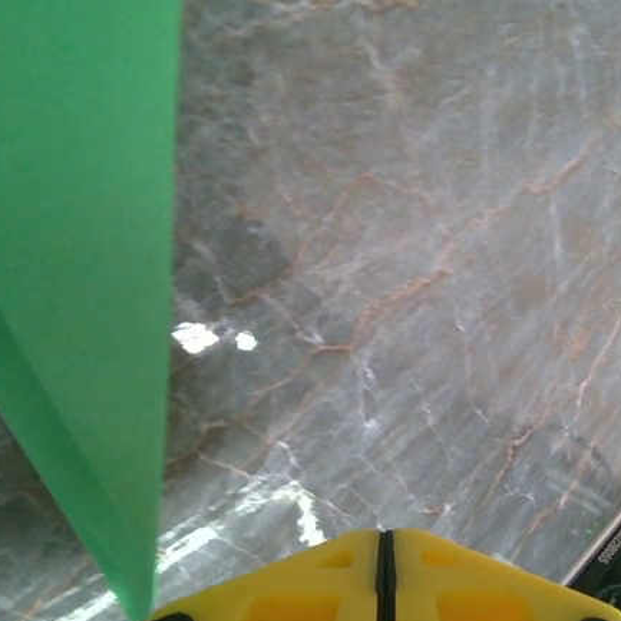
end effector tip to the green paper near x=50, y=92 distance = 3.1 in
